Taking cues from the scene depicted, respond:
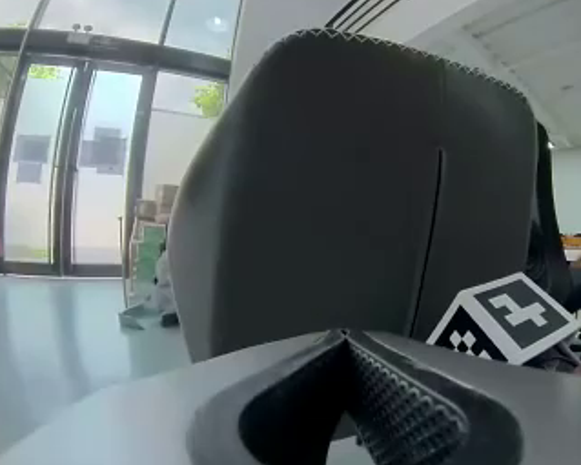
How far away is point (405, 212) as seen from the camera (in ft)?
0.675

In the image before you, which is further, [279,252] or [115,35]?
[115,35]

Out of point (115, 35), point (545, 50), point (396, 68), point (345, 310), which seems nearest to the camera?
point (396, 68)

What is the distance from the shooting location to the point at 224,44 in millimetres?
3150

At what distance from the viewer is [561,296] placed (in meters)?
0.588

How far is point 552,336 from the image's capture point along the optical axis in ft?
0.425

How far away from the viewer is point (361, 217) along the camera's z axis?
0.666ft

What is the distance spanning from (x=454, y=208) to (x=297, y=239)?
138 mm

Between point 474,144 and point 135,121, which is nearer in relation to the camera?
point 474,144

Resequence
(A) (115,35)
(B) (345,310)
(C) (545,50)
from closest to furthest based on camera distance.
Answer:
(B) (345,310)
(C) (545,50)
(A) (115,35)

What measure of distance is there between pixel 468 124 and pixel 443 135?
0.031 metres

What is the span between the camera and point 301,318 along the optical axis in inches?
8.67

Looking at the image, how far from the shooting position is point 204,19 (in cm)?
300.4

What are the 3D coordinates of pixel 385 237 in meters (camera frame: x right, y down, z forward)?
(0.074, 0.005, 0.210)

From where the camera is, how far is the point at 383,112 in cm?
18.2

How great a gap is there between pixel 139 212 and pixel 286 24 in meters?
3.008

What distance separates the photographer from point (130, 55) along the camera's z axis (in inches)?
106.72

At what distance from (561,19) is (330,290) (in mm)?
3360

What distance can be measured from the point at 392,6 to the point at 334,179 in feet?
11.085

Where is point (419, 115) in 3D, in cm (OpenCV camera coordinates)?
(9.9, -9.0, 18.6)

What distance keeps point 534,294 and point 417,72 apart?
0.650 ft

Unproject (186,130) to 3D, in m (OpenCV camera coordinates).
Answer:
(-1.265, -1.177, 3.118)

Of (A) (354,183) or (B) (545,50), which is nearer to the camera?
(A) (354,183)
